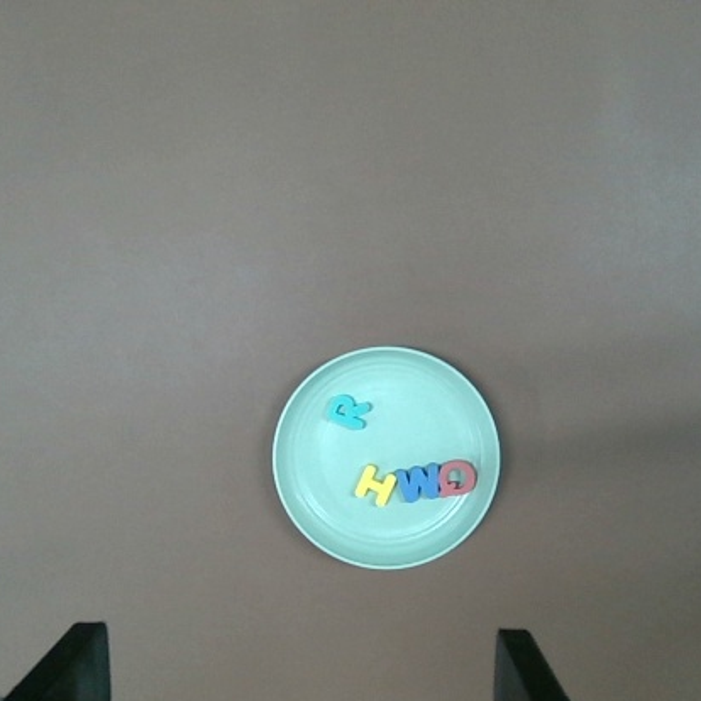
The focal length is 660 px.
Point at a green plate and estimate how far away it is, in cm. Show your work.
Pixel: (429, 415)
Edge pixels: (273, 458), (500, 458)
Size in the image = 500 - 273 = 227 px
True size: about 20.1 cm
Depth = focal length * true size / size in the image = 660 * 20.1 / 227 = 58.4 cm
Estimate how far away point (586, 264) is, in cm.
57.3
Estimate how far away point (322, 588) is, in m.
0.622
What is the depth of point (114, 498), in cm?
62.1
